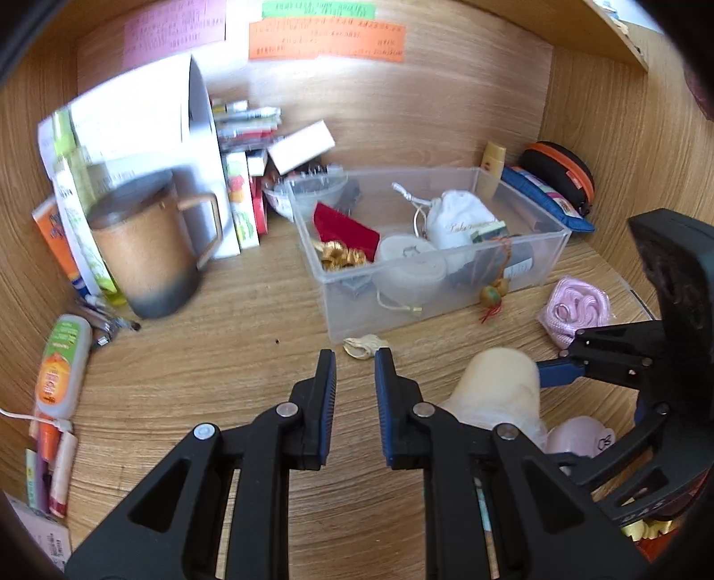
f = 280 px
Is the spot at (432,339) farther from the camera than the spot at (409,182), or is it the other way around? -> the spot at (409,182)
What is the range offset of the spot at (392,55) behind the spot at (181,302)? -> approx. 5.8cm
Quick one: depth of the spot at (184,305)? -> approx. 22.4cm
The spot at (344,237) or the spot at (494,185): which one is farther away from the camera? -> the spot at (494,185)
